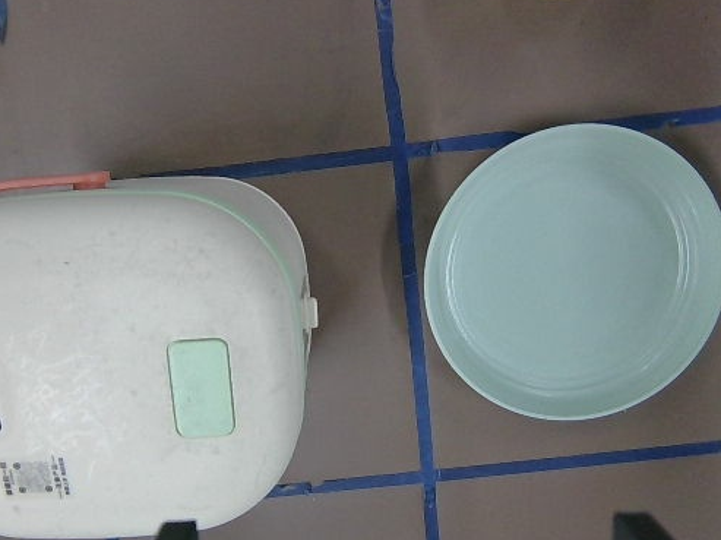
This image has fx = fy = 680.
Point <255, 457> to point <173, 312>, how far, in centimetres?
7.6

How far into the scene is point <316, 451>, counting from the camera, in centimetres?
50.3

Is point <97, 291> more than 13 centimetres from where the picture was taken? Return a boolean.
True

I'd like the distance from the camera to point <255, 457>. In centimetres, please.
30.4

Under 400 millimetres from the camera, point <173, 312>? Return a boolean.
True

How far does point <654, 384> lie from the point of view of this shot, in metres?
0.475

